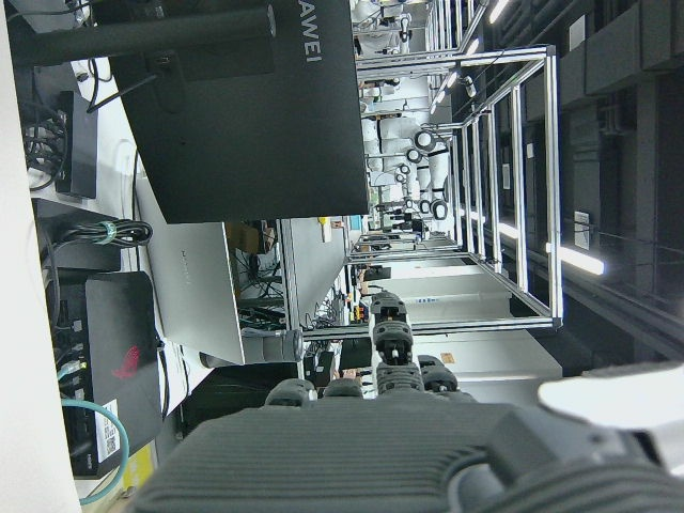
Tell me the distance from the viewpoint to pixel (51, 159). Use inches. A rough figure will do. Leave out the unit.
25
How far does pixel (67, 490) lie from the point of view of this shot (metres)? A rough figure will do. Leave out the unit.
0.53
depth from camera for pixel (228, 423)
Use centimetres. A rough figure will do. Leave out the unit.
10
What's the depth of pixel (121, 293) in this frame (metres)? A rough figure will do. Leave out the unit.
0.71
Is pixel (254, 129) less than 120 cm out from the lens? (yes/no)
Yes.
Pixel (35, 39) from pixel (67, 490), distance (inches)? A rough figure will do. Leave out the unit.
19
